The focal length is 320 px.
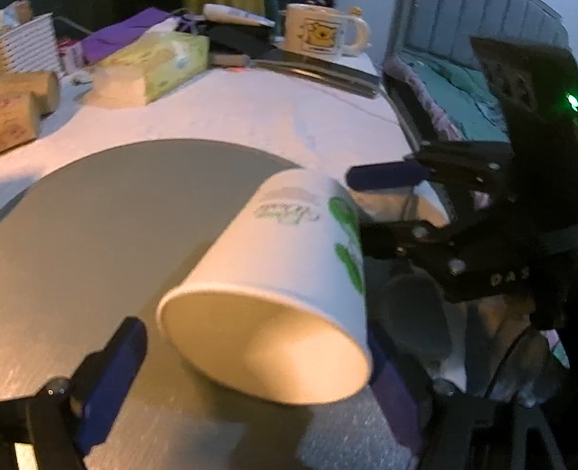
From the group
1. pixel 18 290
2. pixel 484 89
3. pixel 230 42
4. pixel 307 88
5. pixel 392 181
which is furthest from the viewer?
pixel 484 89

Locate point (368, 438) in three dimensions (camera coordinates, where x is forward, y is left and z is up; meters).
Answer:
(0.115, -0.038, -0.089)

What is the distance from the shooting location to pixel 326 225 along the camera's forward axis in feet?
0.37

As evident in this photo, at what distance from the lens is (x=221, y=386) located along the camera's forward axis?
12.3 cm

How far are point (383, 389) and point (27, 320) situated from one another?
173 millimetres

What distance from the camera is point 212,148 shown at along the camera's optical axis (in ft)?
0.78

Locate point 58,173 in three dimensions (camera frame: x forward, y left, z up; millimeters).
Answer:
(199, 183, 51)

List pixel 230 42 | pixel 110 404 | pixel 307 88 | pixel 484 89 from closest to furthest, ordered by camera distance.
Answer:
pixel 110 404 → pixel 307 88 → pixel 230 42 → pixel 484 89

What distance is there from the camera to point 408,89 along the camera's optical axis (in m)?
1.39

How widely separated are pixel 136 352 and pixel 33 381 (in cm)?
7.4

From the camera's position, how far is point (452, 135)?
0.98 meters

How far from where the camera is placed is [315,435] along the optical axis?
114 millimetres

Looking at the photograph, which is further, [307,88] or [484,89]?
[484,89]

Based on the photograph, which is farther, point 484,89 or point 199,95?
point 484,89

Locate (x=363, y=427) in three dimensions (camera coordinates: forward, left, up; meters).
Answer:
(0.119, -0.036, -0.085)

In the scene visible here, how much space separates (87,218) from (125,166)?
0.06m

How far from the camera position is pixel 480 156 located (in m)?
0.17

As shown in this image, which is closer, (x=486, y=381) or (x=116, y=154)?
(x=486, y=381)

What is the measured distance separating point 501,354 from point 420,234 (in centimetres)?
10.7

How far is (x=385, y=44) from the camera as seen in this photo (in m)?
1.76

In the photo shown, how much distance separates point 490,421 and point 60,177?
0.944 feet

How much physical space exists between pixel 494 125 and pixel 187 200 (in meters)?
1.51

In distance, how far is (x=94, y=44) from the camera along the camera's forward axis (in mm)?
353
